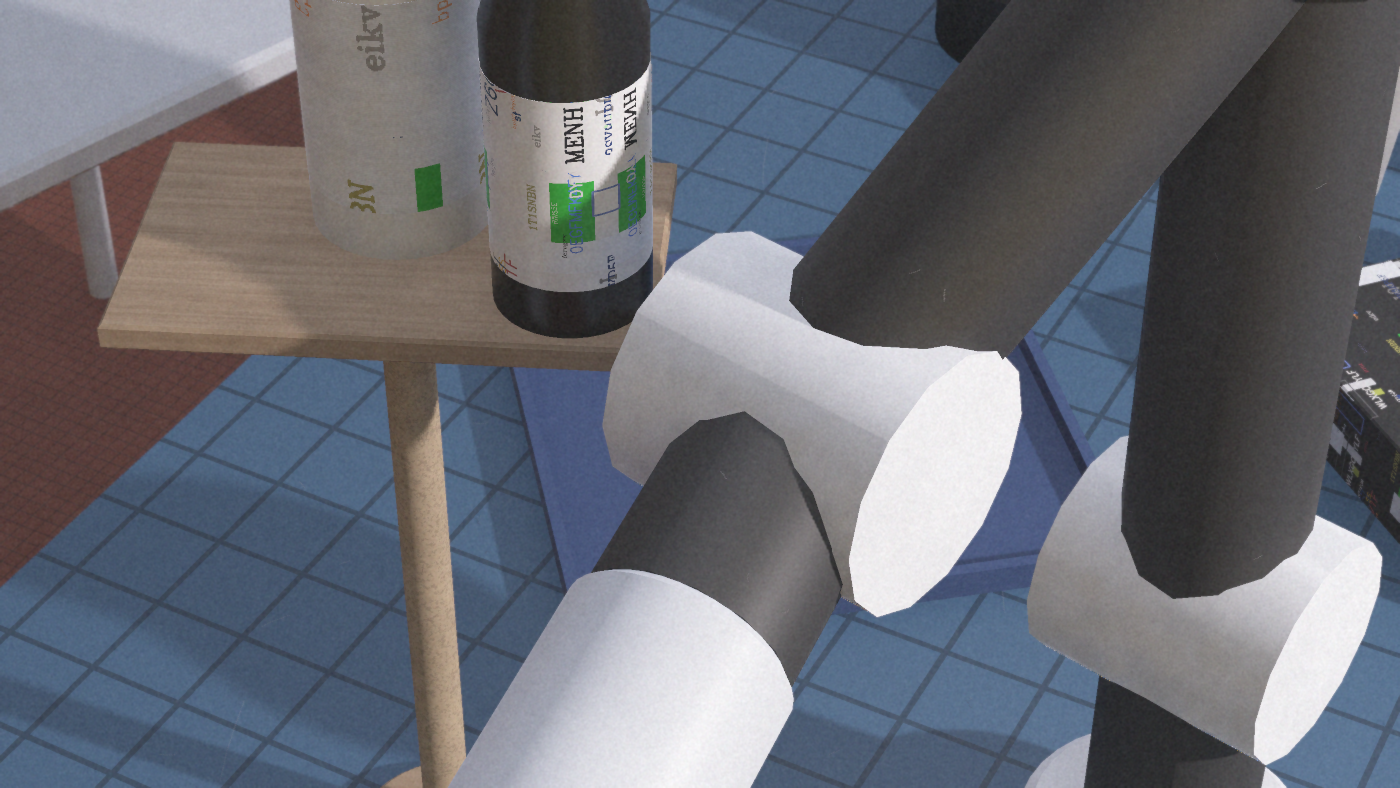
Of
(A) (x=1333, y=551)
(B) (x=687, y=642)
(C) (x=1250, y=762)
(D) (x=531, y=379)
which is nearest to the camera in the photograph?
(B) (x=687, y=642)

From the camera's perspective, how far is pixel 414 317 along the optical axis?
2.258 ft

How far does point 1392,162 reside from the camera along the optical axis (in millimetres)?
1179

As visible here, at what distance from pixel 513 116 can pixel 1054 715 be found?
366mm

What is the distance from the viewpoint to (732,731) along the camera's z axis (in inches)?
22.90

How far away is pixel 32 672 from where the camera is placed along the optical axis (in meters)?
0.93

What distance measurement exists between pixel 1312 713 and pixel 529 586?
0.31m

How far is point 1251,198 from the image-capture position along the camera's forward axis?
2.118 ft

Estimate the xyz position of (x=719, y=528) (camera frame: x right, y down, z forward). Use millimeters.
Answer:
(4, 31, 600)

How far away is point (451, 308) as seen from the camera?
0.69 meters

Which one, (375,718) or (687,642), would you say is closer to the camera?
(687,642)

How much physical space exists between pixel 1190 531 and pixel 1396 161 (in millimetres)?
514

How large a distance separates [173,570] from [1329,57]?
511 mm

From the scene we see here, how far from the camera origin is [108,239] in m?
2.44

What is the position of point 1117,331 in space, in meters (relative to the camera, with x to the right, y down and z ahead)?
(0.171, -0.026, 1.083)

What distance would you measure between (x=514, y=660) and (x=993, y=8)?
43.7 centimetres

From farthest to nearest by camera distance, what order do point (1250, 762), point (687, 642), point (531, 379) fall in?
point (531, 379), point (1250, 762), point (687, 642)

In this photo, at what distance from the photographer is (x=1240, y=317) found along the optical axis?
669 mm

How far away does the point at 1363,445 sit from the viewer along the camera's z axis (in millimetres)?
990

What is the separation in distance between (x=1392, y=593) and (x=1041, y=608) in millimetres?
252

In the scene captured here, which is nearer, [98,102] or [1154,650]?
[1154,650]

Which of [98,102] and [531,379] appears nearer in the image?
[531,379]

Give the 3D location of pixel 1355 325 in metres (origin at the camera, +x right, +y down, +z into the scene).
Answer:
(0.254, -0.027, 1.024)
